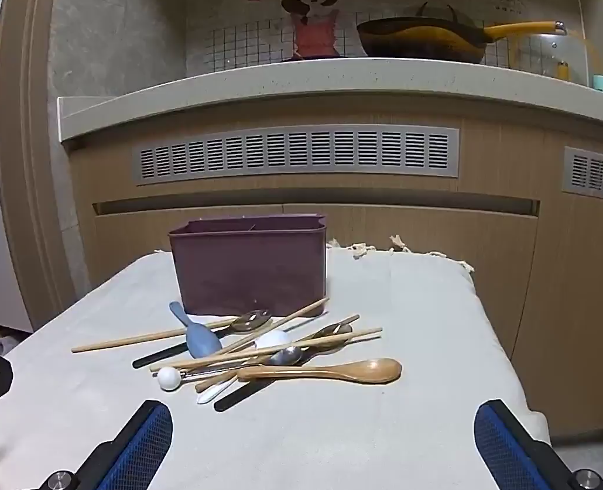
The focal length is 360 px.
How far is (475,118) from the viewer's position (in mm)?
502

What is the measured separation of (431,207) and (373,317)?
0.248 m

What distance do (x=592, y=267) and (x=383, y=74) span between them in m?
0.500

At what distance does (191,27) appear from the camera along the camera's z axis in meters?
1.095

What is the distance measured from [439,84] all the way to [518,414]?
1.501ft

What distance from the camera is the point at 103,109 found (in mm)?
610

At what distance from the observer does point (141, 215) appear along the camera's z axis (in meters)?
0.687

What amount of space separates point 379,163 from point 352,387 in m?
0.380

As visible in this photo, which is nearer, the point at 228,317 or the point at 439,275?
the point at 228,317

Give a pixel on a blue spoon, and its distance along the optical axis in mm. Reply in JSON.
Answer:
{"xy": [196, 335], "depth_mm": 358}

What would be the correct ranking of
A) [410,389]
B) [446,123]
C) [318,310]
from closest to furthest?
1. [410,389]
2. [318,310]
3. [446,123]

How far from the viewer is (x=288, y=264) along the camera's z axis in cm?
40.0

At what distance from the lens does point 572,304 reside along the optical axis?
532 mm

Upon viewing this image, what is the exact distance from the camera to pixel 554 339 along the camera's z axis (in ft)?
1.837

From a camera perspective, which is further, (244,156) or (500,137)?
(244,156)

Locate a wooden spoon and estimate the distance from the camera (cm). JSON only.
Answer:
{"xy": [325, 370], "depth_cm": 30.5}

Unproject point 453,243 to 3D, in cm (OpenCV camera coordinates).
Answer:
(25.3, -0.7, 56.7)

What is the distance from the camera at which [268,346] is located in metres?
0.337

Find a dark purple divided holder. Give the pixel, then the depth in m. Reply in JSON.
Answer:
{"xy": [249, 262], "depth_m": 0.404}

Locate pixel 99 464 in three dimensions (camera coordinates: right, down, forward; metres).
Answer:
(-0.053, 0.053, 0.069)
